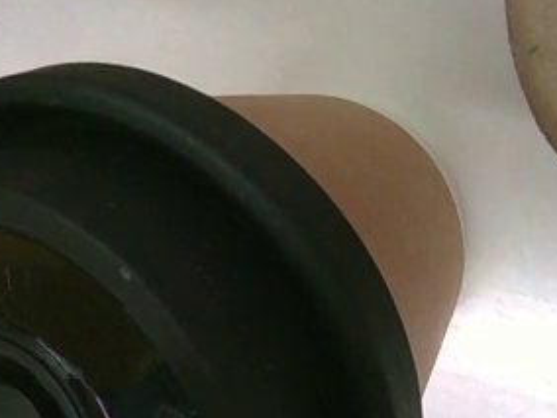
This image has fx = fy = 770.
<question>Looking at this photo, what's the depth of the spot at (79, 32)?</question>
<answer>About 197 mm</answer>
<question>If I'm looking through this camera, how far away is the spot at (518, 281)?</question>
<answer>About 164 mm</answer>
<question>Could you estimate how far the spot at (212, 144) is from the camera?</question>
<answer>About 83 mm</answer>
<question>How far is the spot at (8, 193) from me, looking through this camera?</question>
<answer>About 80 mm</answer>
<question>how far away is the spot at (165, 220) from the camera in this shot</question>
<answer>About 80 mm</answer>
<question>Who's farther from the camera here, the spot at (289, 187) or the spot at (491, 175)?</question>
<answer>The spot at (491, 175)</answer>
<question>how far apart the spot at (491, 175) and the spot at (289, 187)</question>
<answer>About 89 mm</answer>
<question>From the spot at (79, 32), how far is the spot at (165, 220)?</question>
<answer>About 131 mm</answer>
